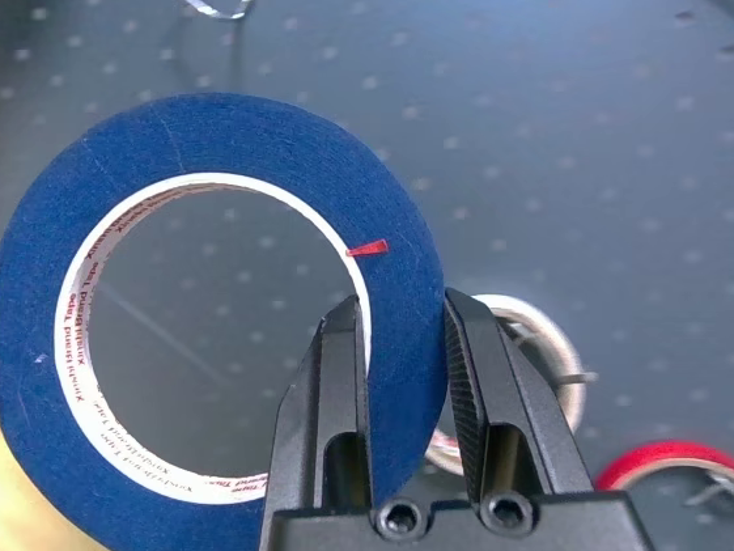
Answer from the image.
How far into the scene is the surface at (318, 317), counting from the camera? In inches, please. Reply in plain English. The distance from the camera to the surface at (318, 317) is 9.1 inches.
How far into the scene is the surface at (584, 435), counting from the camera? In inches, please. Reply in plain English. The distance from the camera to the surface at (584, 435) is 7.8 inches.
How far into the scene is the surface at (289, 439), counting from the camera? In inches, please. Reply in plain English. The distance from the camera to the surface at (289, 439) is 3.4 inches.
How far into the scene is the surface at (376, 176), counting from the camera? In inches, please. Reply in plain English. The distance from the camera to the surface at (376, 176) is 4.7 inches.
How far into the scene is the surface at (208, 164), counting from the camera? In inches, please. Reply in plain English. The distance from the camera to the surface at (208, 164) is 4.7 inches.
